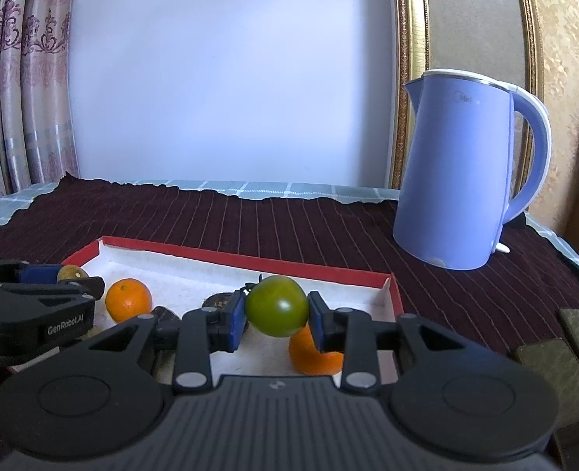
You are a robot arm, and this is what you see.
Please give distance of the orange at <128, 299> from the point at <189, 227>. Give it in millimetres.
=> 199mm
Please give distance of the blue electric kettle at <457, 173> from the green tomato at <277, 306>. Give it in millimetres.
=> 272mm
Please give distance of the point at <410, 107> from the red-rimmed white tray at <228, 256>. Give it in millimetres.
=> 552mm
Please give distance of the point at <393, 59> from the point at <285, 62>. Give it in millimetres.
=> 291mm
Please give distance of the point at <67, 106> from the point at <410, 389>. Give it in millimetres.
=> 1370mm
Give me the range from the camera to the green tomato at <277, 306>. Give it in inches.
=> 5.0in
